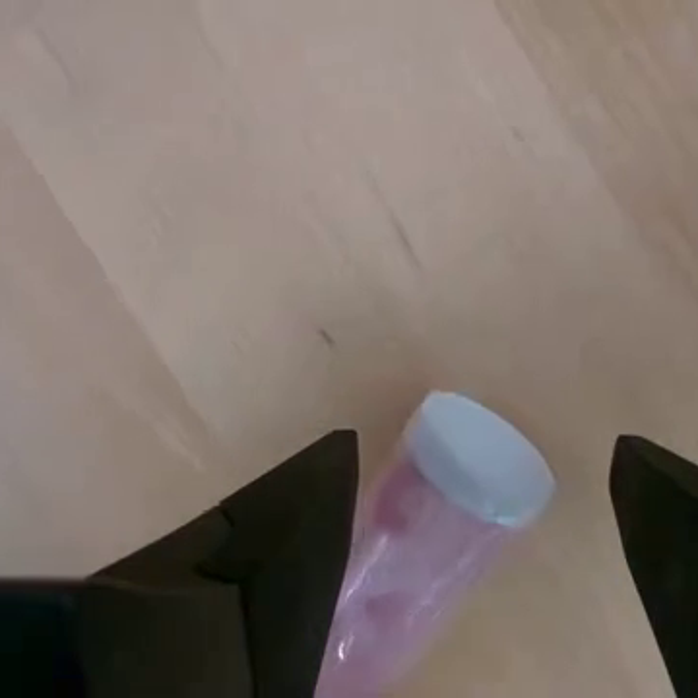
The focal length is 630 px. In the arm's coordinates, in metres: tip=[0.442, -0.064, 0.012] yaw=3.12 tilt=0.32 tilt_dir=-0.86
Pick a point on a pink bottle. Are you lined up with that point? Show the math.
Pink bottle: at (460, 491)
Going straight down, the gripper lands at: (495, 450)
Gap right in the image ≈ -0.006 m
Gap up in the image ≈ -0.008 m
Image right, in the arm's axes = (cos(yaw), sin(yaw)) = (cos(3.12), sin(3.12)) = (-1.000, 0.022)
Image up, in the arm's axes = (-sin(yaw), cos(yaw)) = (-0.022, -1.000)
Move = gap right × image right + gap up × image up = -0.006 × (-1.000, 0.022) + (-0.008) × (-0.022, -1.000) = (0.006, 0.008) m
Goal = tip + move = (0.442, -0.064) + (0.006, 0.008) = (0.448, -0.056) m
Length of the move = √(0.006² + 0.008²) = 0.010 m
Lined up (within 0.02 m)? 0.010 < 0.02, so yes
